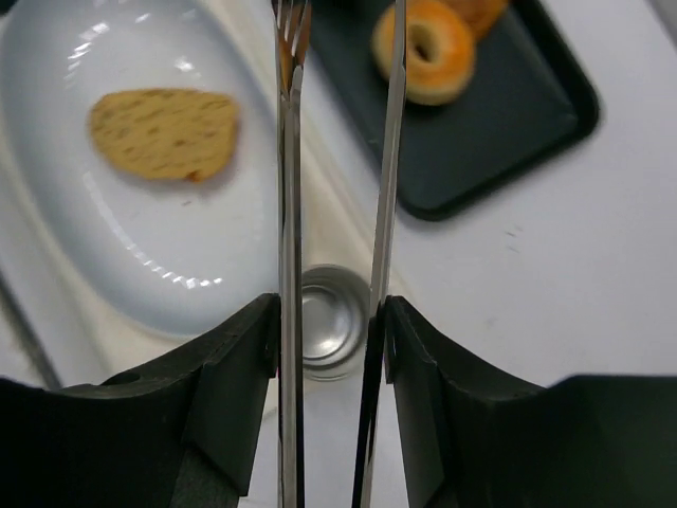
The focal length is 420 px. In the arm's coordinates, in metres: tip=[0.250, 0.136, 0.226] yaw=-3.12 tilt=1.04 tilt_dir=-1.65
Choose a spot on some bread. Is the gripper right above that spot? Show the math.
Bread: at (156, 132)
Spot straight below the gripper: (304, 310)
Offset right in the picture ≈ -0.119 m
Offset up in the picture ≈ 0.140 m
Picture right, in the arm's axes = (cos(yaw), sin(yaw)) = (cos(-3.12), sin(-3.12)) = (-1.000, -0.022)
Picture up, in the arm's axes = (-sin(yaw), cos(yaw)) = (0.022, -1.000)
Move = offset right · picture right + offset up · picture up = -0.119 · (-1.000, -0.022) + 0.140 · (0.022, -1.000) = (0.122, -0.137) m
New position = tip + move = (0.250, 0.136) + (0.122, -0.137) = (0.372, -0.001) m
Length of the move = √(0.122² + (-0.137)²) = 0.183 m
Lined up (within 0.02 m)? 0.183 ≥ 0.02, so no
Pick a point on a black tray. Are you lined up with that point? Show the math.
Black tray: at (527, 106)
Spot straight below the gripper: (304, 310)
Offset right in the picture ≈ 0.225 m
Offset up in the picture ≈ 0.207 m
Picture right, in the arm's axes = (cos(yaw), sin(yaw)) = (cos(-3.12), sin(-3.12)) = (-1.000, -0.022)
Picture up, in the arm's axes = (-sin(yaw), cos(yaw)) = (0.022, -1.000)
Move = offset right · picture right + offset up · picture up = 0.225 · (-1.000, -0.022) + 0.207 · (0.022, -1.000) = (-0.220, -0.212) m
New position = tip + move = (0.250, 0.136) + (-0.220, -0.212) = (0.030, -0.076) m
Length of the move = √((-0.220)² + (-0.212)²) = 0.306 m
Lined up (within 0.02 m)? 0.306 ≥ 0.02, so no
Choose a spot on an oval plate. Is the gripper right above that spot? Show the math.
Oval plate: at (177, 254)
Spot straight below the gripper: (304, 310)
Offset right in the picture ≈ -0.101 m
Offset up in the picture ≈ 0.046 m
Picture right, in the arm's axes = (cos(yaw), sin(yaw)) = (cos(-3.12), sin(-3.12)) = (-1.000, -0.022)
Picture up, in the arm's axes = (-sin(yaw), cos(yaw)) = (0.022, -1.000)
Move = offset right · picture right + offset up · picture up = -0.101 · (-1.000, -0.022) + 0.046 · (0.022, -1.000) = (0.102, -0.044) m
New position = tip + move = (0.250, 0.136) + (0.102, -0.044) = (0.352, 0.092) m
Length of the move = √(0.102² + (-0.044)²) = 0.111 m
Lined up (within 0.02 m)? 0.111 ≥ 0.02, so no
